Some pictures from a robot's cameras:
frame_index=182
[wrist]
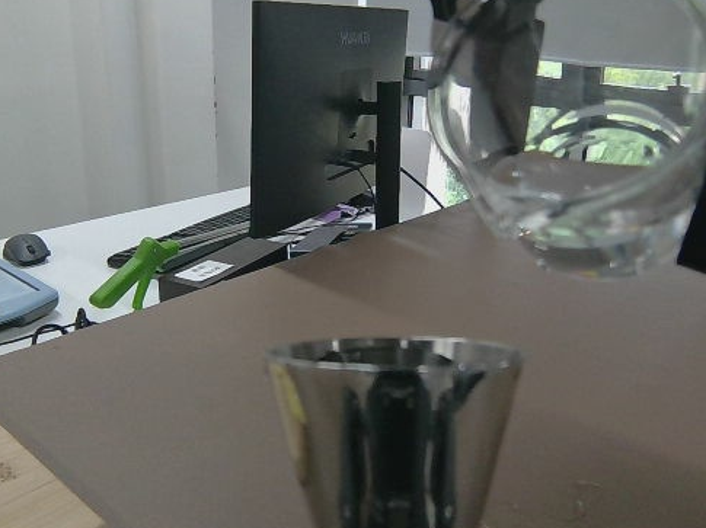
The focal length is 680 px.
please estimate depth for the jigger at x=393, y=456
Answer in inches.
Approx. 5.3 inches.
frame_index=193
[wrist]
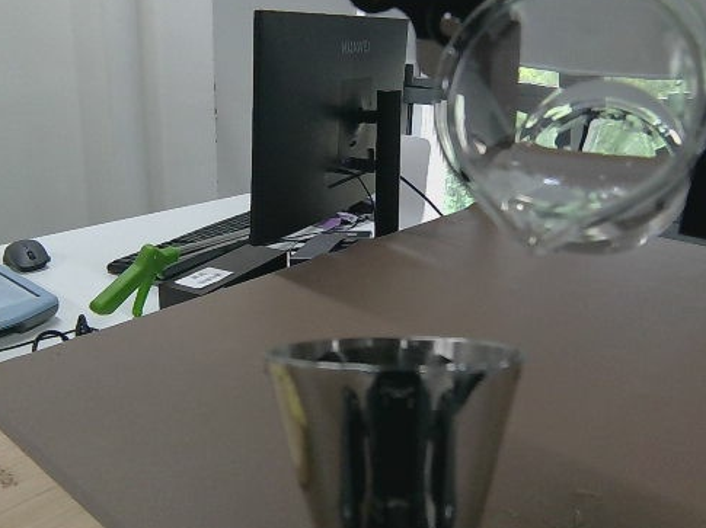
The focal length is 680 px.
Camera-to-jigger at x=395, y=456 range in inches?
Approx. 5.4 inches.
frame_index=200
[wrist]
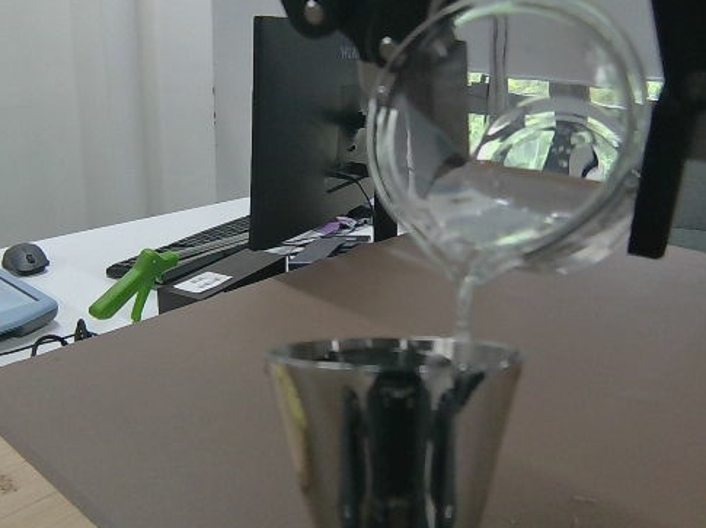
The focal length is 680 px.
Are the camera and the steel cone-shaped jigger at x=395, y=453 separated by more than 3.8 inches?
Yes.
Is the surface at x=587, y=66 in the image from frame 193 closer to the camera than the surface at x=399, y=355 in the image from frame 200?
Yes.
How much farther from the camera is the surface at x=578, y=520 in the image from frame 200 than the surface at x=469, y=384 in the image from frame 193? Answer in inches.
14.0 inches.
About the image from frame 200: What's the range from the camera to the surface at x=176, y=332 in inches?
Approx. 29.9 inches.
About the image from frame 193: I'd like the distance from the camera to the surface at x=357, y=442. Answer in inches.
Approx. 5.4 inches.
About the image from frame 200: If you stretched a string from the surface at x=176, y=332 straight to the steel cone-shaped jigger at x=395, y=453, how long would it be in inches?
Approx. 26.4 inches.
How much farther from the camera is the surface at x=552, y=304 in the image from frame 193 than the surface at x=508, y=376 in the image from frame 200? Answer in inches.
28.8 inches.
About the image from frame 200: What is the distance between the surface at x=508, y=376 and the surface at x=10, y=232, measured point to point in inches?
Approx. 111.0 inches.
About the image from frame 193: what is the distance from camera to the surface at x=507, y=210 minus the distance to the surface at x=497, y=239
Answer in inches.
Approx. -39.0 inches.
